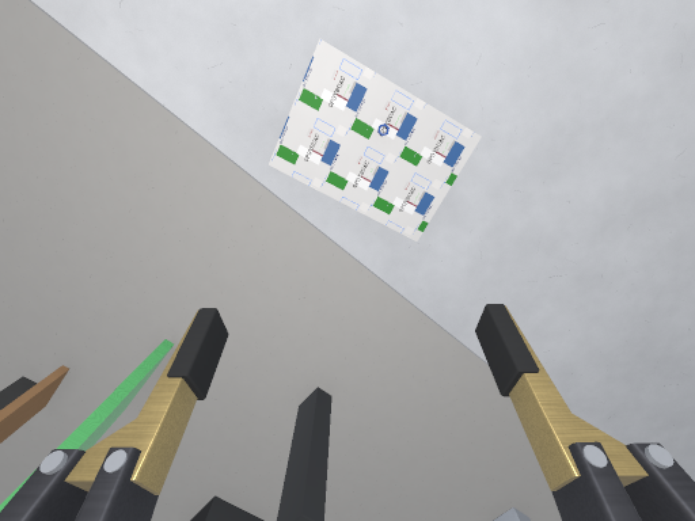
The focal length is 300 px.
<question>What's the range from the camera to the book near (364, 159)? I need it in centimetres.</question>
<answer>28.9 centimetres</answer>
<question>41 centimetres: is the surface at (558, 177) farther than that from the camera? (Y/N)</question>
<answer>N</answer>
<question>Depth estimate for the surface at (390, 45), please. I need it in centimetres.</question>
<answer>26.6 centimetres</answer>
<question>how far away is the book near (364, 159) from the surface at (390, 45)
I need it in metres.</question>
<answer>0.100 metres</answer>
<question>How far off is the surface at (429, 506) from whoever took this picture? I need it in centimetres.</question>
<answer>183.1 centimetres</answer>
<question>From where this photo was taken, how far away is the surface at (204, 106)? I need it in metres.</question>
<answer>0.282 metres</answer>
